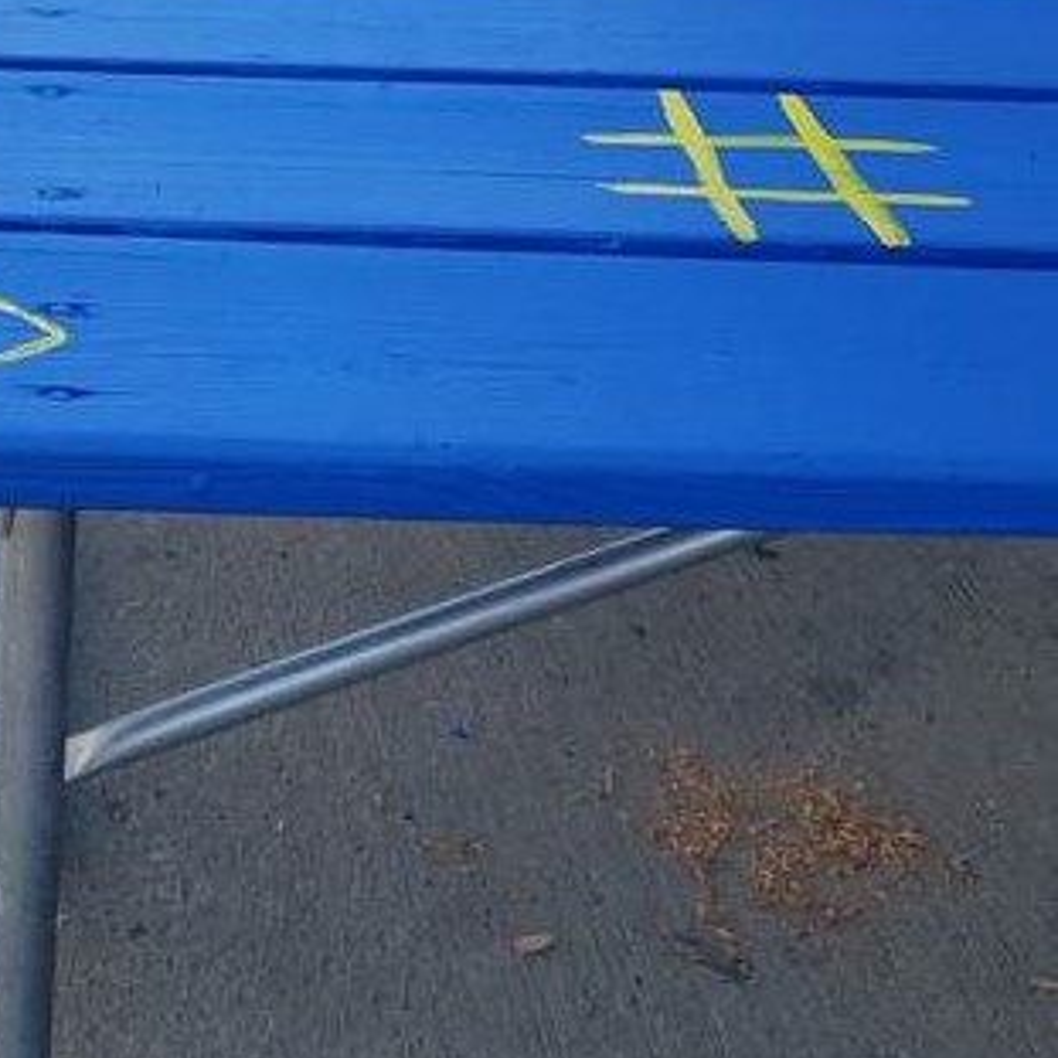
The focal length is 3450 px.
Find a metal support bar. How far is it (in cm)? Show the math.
Position in the image: (392, 648)
Endpoints: (66, 763), (760, 532)
Apparent span = √((760 - 66)² + (763 - 532)²) = 731 px
Actual span ≈ 45.0 cm
Depth = focal length · actual span / apparent span = 3450 · 45.0 / 731 = 212.4 cm
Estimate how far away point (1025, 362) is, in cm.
176.5
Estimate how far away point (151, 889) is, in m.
2.34
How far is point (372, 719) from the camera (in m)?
2.52
